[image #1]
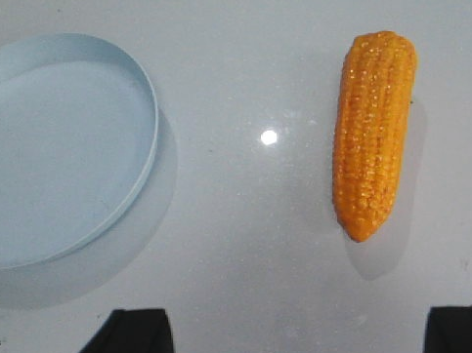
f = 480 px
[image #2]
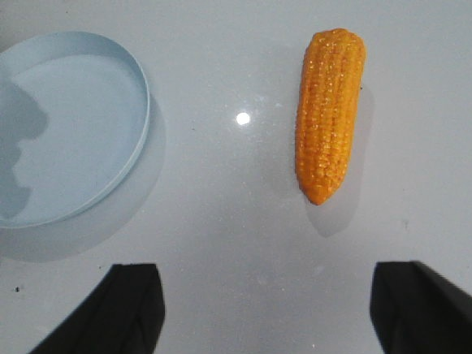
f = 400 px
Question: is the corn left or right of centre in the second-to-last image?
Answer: right

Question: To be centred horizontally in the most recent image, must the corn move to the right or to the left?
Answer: left

